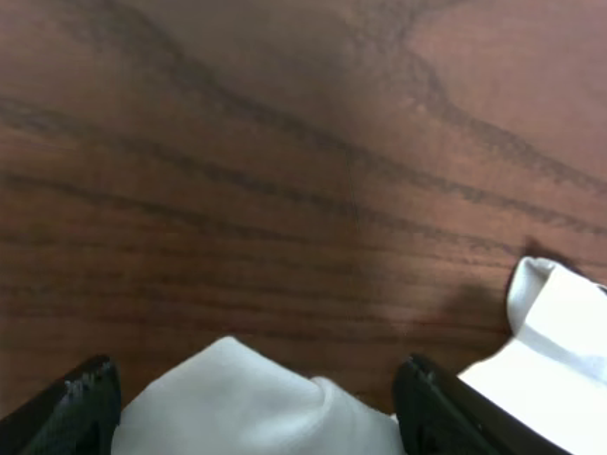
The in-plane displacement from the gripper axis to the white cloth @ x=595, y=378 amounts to 10.3cm to the right and 3.2cm down.
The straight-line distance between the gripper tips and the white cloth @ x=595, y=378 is 11.2cm.
